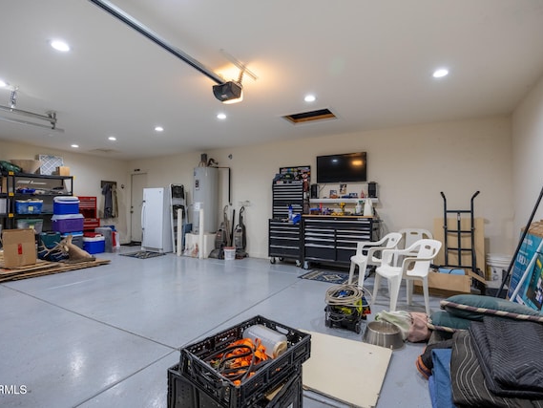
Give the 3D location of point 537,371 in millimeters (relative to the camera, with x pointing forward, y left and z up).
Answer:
(1249, -1154, -725)

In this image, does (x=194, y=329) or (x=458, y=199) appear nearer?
(x=194, y=329)

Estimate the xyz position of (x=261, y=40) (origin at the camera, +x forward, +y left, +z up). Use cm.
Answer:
(231, 8, 134)

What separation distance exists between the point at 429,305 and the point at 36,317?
13.8 ft

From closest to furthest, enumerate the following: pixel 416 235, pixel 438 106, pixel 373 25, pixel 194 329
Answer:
pixel 373 25
pixel 194 329
pixel 438 106
pixel 416 235

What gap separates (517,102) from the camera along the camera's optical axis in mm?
3712

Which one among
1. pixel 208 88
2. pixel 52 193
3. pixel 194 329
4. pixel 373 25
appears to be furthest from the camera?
pixel 52 193

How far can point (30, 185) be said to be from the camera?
20.7 ft

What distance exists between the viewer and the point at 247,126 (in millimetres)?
4831

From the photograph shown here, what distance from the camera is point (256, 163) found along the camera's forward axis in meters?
6.23

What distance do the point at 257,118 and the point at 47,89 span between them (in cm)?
266

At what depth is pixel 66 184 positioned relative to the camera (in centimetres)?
665

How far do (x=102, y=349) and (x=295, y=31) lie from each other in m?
2.91

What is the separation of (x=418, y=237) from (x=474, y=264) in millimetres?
810

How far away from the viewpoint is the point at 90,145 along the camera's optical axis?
631 cm

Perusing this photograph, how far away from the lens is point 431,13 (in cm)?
201

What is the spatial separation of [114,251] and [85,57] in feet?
17.6

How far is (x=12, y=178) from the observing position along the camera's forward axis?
544 cm

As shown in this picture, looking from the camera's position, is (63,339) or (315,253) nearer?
(63,339)

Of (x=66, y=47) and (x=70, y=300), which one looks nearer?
(x=66, y=47)

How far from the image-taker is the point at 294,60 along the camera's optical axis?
266 centimetres

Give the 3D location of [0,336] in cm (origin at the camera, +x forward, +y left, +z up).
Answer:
(233, 231, -113)

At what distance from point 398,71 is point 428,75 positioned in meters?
0.36
